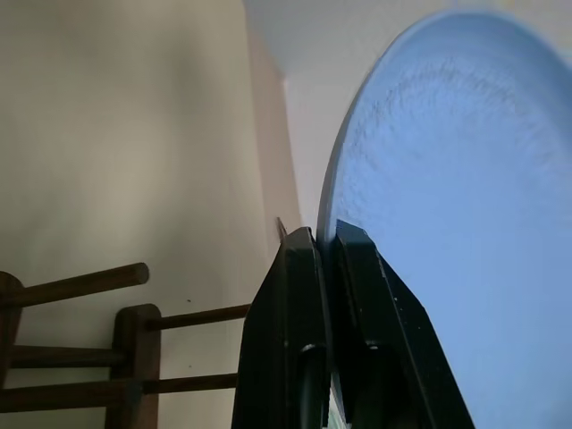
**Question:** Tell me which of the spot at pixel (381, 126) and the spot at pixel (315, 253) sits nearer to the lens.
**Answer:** the spot at pixel (315, 253)

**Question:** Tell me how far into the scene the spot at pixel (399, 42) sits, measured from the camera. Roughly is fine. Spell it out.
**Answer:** twelve centimetres

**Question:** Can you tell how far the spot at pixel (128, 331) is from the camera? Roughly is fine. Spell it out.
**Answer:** twenty-two centimetres

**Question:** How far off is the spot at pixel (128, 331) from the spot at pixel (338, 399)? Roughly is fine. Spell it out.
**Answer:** eighteen centimetres

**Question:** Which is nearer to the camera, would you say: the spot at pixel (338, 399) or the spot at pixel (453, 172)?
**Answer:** the spot at pixel (338, 399)

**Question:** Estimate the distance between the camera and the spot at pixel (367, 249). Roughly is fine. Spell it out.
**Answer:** eight centimetres

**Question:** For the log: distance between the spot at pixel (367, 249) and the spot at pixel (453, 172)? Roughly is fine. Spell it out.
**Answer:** nine centimetres

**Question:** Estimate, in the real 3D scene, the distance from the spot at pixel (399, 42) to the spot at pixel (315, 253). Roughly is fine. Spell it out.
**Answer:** eight centimetres

